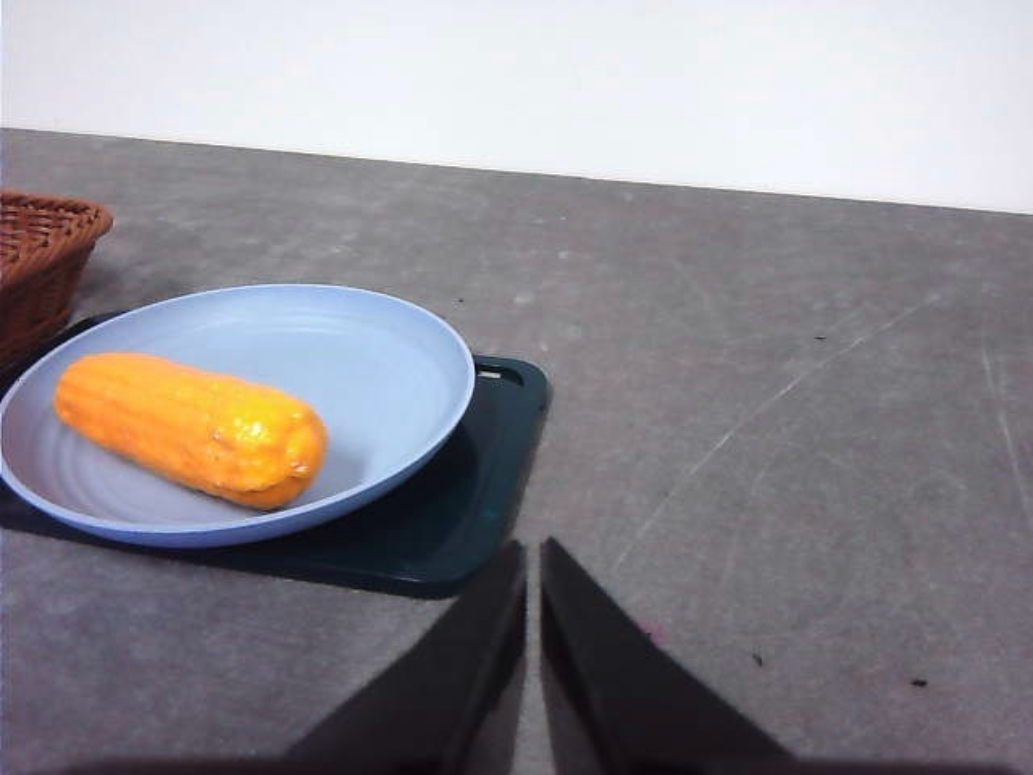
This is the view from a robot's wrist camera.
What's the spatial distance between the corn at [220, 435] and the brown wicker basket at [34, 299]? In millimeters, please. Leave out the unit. 199
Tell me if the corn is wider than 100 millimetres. No
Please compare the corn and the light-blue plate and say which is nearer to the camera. corn
